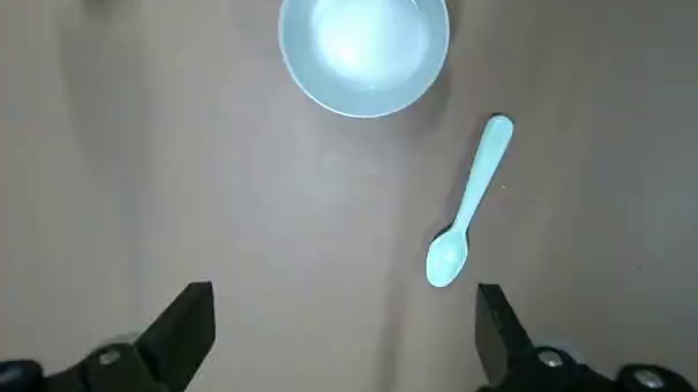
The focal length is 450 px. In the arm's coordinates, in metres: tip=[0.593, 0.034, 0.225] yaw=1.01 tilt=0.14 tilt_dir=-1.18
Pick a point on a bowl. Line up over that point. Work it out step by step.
Bowl: pixel (362, 13)
Spot straight below the gripper: (387, 141)
Gap right in the image ≈ -0.018 m
Gap up in the image ≈ 0.104 m
Image right, in the arm's axes = (cos(yaw), sin(yaw)) = (cos(1.01), sin(1.01)) = (0.532, 0.847)
Image up, in the arm's axes = (-sin(yaw), cos(yaw)) = (-0.847, 0.532)
Move = gap right * image right + gap up * image up = -0.018 * (0.532, 0.847) + 0.104 * (-0.847, 0.532) = (-0.098, 0.040) m
New position = tip + move = (0.593, 0.034) + (-0.098, 0.040) = (0.495, 0.074) m
Distance to move = sqrt((-0.098)^2 + 0.040^2) = 0.106 m
Lined up before moving (within 0.02 m)? 0.106 >= 0.02, so no
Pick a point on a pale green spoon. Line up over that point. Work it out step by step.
Pale green spoon: pixel (447, 251)
Spot straight below the gripper: (387, 141)
Gap right in the image ≈ 0.053 m
Gap up in the image ≈ -0.098 m
Image right, in the arm's axes = (cos(yaw), sin(yaw)) = (cos(1.01), sin(1.01)) = (0.532, 0.847)
Image up, in the arm's axes = (-sin(yaw), cos(yaw)) = (-0.847, 0.532)
Move = gap right * image right + gap up * image up = 0.053 * (0.532, 0.847) + (-0.098) * (-0.847, 0.532) = (0.111, -0.007) m
New position = tip + move = (0.593, 0.034) + (0.111, -0.007) = (0.704, 0.027) m
Distance to move = sqrt(0.111^2 + (-0.007)^2) = 0.111 m
Lined up before moving (within 0.02 m)? 0.111 >= 0.02, so no
